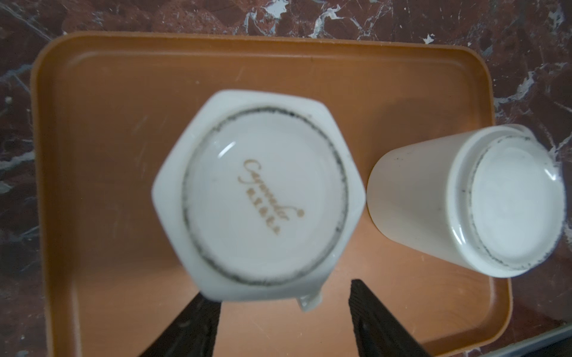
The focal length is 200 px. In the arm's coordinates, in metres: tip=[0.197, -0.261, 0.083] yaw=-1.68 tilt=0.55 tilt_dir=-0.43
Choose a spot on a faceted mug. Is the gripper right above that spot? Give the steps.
Faceted mug: at (260, 195)
Spot straight below the gripper: (265, 248)
Gap right in the picture ≈ -0.015 m
Gap up in the picture ≈ 0.044 m
Picture right, in the arm's axes = (cos(yaw), sin(yaw)) = (cos(-1.68), sin(-1.68)) = (-0.109, -0.994)
Picture up, in the arm's axes = (-sin(yaw), cos(yaw)) = (0.994, -0.109)
Move = gap right × picture right + gap up × picture up = -0.015 × (-0.109, -0.994) + 0.044 × (0.994, -0.109) = (0.045, 0.010) m
Goal = tip + move = (0.197, -0.261) + (0.045, 0.010) = (0.242, -0.251) m
Distance to move = √(0.045² + 0.010²) = 0.046 m
Lined up (within 0.02 m)? 0.046 ≥ 0.02, so no
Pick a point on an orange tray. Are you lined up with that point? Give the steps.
Orange tray: at (124, 108)
Spot straight below the gripper: (265, 248)
Gap right in the picture ≈ -0.107 m
Gap up in the picture ≈ 0.102 m
Picture right, in the arm's axes = (cos(yaw), sin(yaw)) = (cos(-1.68), sin(-1.68)) = (-0.109, -0.994)
Picture up, in the arm's axes = (-sin(yaw), cos(yaw)) = (0.994, -0.109)
Move = gap right × picture right + gap up × picture up = -0.107 × (-0.109, -0.994) + 0.102 × (0.994, -0.109) = (0.113, 0.095) m
Goal = tip + move = (0.197, -0.261) + (0.113, 0.095) = (0.310, -0.166) m
Distance to move = √(0.113² + 0.095²) = 0.148 m
Lined up (within 0.02 m)? 0.148 ≥ 0.02, so no
